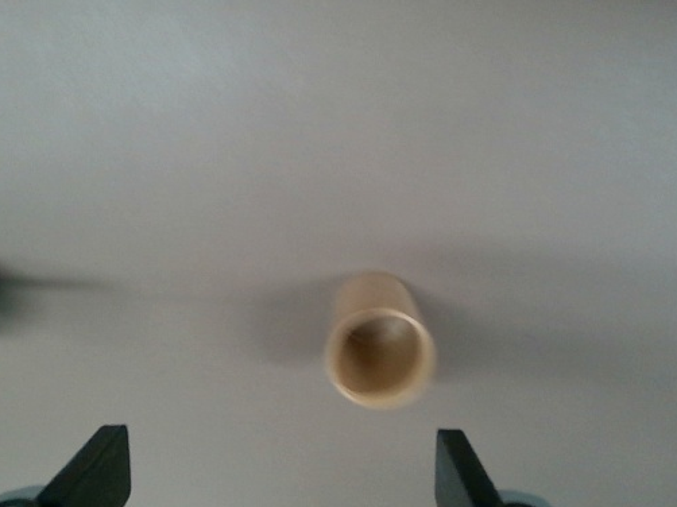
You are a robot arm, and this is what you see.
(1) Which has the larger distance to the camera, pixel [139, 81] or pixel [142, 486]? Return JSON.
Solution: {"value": "pixel [142, 486]"}
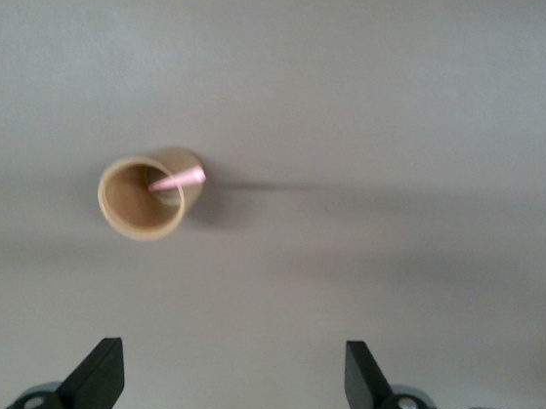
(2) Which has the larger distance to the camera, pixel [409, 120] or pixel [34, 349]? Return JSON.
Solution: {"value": "pixel [34, 349]"}
